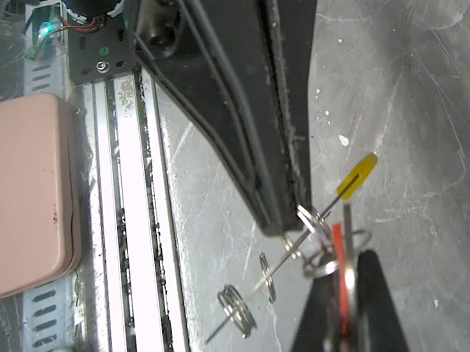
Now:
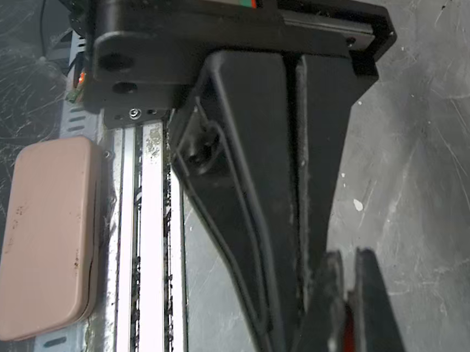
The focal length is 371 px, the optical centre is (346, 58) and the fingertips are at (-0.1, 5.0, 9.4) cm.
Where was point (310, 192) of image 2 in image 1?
[285, 53]
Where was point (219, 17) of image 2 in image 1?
out of view
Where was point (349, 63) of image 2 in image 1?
out of view
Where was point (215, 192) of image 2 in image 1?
[185, 73]
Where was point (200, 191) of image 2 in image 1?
[170, 74]
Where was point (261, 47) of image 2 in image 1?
out of view
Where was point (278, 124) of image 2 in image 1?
out of view
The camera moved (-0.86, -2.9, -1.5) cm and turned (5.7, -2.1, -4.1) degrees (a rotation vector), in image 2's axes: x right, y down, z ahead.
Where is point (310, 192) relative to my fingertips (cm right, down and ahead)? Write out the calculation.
Match in image 1: (285, 53)
Lens distortion: small
Corrected for the turn = (285, 53) rotated by (-5.7, 2.1, 4.1) degrees = (298, 86)
Shift in y = 86 - 192 = -106 px
Pixels from centre = 86 - 58 = 28 px
Depth = (focal length * move down - pixels from centre * move ahead) / shift = (371 * (-2.9) - 28 * (-1.5)) / (-106) = (-1075.9 - (-42)) / (-106) = -1033.9 / (-106) = 9.8 cm
Right of the camera ≈ -1.0 cm
Down from the camera ≈ 3.3 cm
Offset = (right, down, depth) - fingertips = (-1.0, 3.3, 9.8) - (-0.1, 5.0, 9.4) = (-0.9, -1.7, 0.4) cm
If I closed now, would that point be between the fingertips? maybe
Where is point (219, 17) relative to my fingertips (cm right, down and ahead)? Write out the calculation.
Match in image 1: out of view, so can't triangulate
Depth by eye ≈ 9.9 cm
Right of the camera = (x - centre x) * depth / focal length = (219 - 346) * 9.9 / 371 = -3.4 cm
Down from the camera = (y - centre y) * depth / focal length = (17 - 58) * 9.9 / 371 = -1.1 cm
Offset = (right, down, depth) - fingertips = (-3.4, -1.1, 9.9) - (-0.1, 5.0, 9.4) = (-3.3, -6.1, 0.5) cm
If I closed now, would that point be between the fingertips? no
